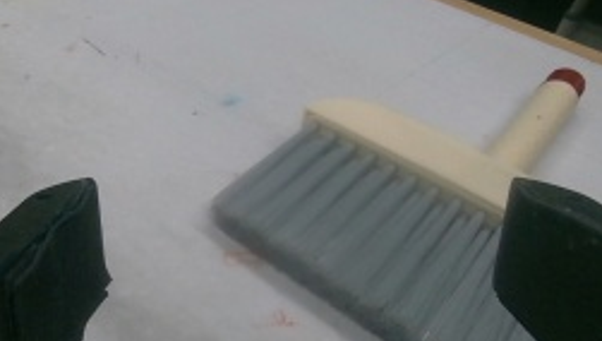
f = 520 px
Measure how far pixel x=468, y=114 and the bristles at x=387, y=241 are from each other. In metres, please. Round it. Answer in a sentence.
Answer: Going straight from pixel x=468, y=114 to the bristles at x=387, y=241 covers 0.15 m.
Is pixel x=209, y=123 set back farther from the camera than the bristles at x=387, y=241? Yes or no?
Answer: Yes
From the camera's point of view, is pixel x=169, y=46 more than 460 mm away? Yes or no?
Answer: No
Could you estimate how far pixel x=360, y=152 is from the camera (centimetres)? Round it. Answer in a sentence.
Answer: Pixel x=360, y=152 lies at roughly 22 cm from the camera.
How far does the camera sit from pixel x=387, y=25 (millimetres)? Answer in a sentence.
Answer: Pixel x=387, y=25 sits 391 mm from the camera.
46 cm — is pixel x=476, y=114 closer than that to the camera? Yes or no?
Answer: Yes
